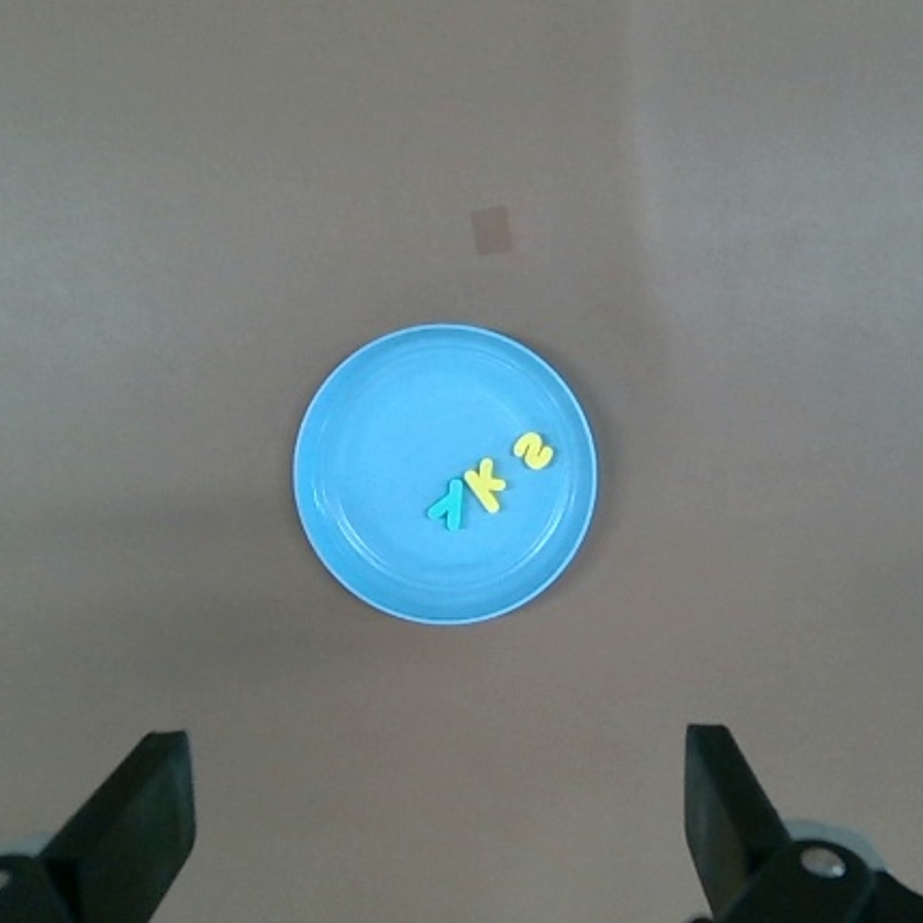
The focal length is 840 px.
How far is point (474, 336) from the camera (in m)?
0.54
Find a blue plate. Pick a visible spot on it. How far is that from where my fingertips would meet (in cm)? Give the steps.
Where the fingertips would meet: at (442, 744), depth ~ 16.4 cm
Blue plate: at (429, 403), depth ~ 55.7 cm
Forward = object depth - fingertip depth = 55.7 - 16.4 = 39.3 cm
Right of the fingertips ~ -3.4 cm
Down from the fingertips ~ -7.9 cm
Straight-line distance = sqrt(forward**2 + right**2 + down**2) = sqrt(39.3**2 + (-3.4)**2 + (-7.9)**2) = 40.2 cm
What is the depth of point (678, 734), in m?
0.58
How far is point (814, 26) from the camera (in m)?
0.53
